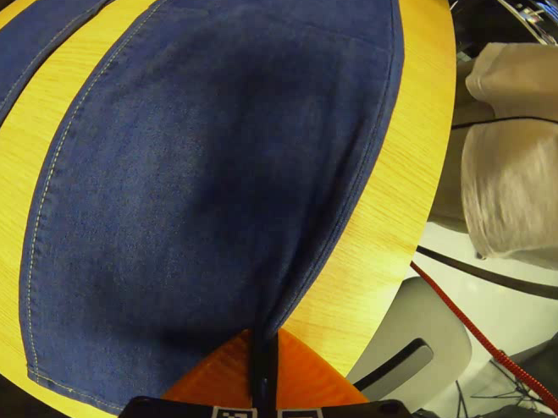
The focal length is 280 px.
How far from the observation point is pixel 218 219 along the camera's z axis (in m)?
0.117

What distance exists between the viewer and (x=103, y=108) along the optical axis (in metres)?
0.109

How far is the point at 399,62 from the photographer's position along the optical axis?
13.7 cm

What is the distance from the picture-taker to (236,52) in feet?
0.391

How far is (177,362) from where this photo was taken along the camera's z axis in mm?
110

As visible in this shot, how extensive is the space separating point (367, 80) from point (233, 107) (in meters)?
0.076

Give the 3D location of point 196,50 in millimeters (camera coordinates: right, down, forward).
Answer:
(-42, -97, 116)

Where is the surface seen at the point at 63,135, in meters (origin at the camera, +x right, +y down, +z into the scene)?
(-0.113, -0.047, 0.105)

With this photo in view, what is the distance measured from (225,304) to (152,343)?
0.154ft

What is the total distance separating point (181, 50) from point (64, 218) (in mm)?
116

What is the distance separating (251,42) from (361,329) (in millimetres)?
193

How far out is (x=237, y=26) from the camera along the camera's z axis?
0.120 metres

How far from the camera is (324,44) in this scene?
12.7cm

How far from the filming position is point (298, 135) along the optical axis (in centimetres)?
12.3
